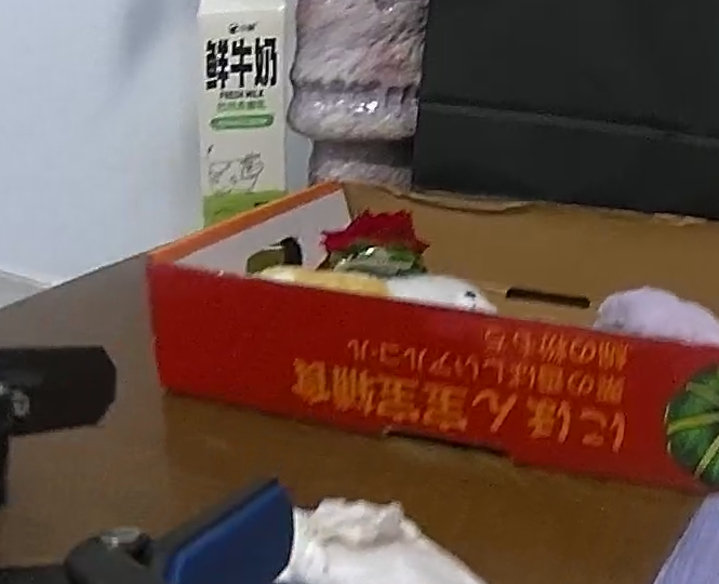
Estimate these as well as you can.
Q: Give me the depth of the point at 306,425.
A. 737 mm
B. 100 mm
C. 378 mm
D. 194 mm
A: C.
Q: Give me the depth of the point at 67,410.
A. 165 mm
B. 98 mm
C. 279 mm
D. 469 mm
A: A.
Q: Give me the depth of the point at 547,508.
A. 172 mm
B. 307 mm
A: B.
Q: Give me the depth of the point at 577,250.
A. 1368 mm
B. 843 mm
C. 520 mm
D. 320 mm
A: C.
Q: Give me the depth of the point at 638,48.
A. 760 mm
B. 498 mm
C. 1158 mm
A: B.
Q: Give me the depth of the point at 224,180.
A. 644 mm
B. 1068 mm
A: A.
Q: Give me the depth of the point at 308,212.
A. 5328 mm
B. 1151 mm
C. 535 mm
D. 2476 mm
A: C.
